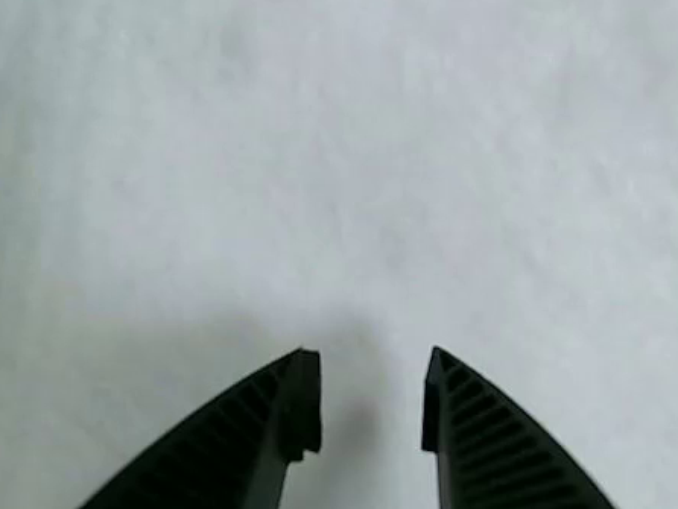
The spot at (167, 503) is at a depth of 91 mm.
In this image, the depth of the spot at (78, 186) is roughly 152 mm.
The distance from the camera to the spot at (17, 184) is 153 mm.
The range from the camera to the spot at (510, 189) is 144 mm.
